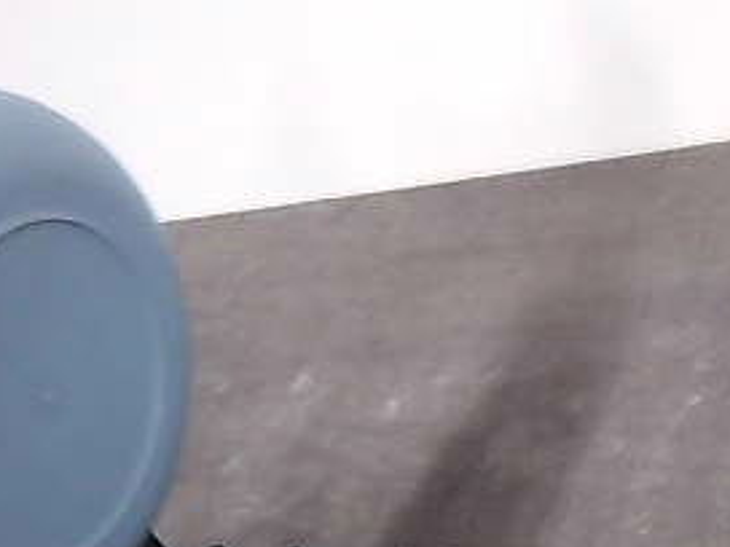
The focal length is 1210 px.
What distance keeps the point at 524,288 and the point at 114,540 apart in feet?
1.236

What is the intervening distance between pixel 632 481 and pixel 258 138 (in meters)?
0.465

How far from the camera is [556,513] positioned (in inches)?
22.54

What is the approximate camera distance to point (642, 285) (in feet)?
2.249

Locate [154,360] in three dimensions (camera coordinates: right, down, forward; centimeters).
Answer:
(-7.4, 3.1, 43.4)

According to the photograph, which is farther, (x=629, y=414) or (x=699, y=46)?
(x=699, y=46)

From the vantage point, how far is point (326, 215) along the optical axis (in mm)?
921

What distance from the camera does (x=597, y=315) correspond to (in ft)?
2.238

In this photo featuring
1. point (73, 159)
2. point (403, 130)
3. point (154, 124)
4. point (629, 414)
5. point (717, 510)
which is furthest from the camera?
point (154, 124)

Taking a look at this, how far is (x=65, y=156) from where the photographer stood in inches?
15.89

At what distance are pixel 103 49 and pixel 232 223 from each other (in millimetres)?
156

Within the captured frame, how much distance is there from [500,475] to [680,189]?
0.242m

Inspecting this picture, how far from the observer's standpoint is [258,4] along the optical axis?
86.0cm

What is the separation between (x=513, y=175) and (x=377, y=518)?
31.3cm

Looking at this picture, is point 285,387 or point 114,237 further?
point 285,387

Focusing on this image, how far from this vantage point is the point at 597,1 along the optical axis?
0.753 m

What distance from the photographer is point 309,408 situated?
732mm

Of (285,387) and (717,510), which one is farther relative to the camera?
(285,387)

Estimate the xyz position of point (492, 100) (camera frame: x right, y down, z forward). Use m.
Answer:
(0.086, -0.116, 0.828)

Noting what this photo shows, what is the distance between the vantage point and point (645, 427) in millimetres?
594

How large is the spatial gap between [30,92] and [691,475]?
2.129 feet

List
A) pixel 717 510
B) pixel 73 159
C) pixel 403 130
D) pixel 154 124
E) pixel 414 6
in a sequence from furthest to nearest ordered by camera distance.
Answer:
pixel 154 124 > pixel 403 130 > pixel 414 6 > pixel 717 510 > pixel 73 159

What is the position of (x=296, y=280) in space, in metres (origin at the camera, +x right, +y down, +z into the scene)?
(-0.048, 0.005, 0.860)
